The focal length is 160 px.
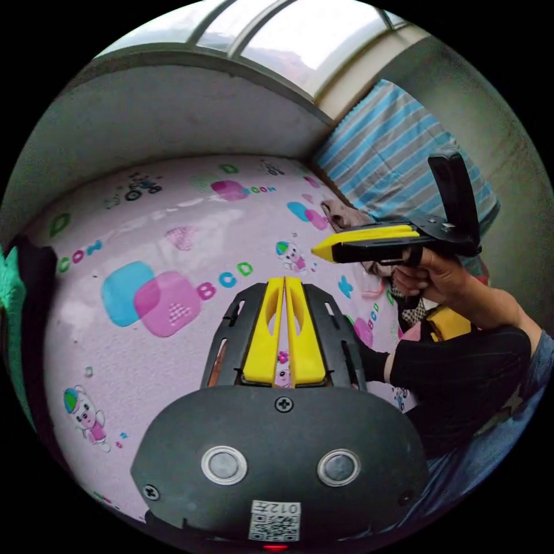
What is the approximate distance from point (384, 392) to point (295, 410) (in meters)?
0.650

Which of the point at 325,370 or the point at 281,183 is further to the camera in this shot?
the point at 281,183

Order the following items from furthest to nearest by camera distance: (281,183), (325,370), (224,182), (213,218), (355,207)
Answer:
(355,207), (281,183), (224,182), (213,218), (325,370)

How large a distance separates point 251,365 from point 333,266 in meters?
0.558

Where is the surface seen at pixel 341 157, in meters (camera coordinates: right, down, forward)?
(0.430, -0.835, 0.852)

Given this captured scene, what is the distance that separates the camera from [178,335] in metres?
0.254

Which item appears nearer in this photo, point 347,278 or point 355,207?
point 347,278

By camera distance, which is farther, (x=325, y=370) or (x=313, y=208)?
(x=313, y=208)

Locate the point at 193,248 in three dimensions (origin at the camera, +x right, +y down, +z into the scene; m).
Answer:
(-0.197, -0.078, 0.344)

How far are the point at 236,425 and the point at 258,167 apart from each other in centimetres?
88.5

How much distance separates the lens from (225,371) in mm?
62

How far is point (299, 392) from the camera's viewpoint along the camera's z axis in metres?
0.050

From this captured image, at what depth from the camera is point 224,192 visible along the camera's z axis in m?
0.482

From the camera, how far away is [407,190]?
0.686 meters

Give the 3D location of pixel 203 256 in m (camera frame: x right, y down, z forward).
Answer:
(-0.170, -0.058, 0.349)

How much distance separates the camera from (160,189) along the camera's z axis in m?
0.366

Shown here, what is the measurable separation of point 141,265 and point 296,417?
14.81 inches

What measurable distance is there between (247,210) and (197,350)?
1.389ft

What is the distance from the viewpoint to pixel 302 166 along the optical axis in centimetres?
99.8

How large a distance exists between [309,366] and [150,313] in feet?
1.009

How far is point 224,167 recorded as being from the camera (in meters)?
0.557

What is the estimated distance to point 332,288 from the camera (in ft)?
1.679

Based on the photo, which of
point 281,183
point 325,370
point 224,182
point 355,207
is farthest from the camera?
point 355,207
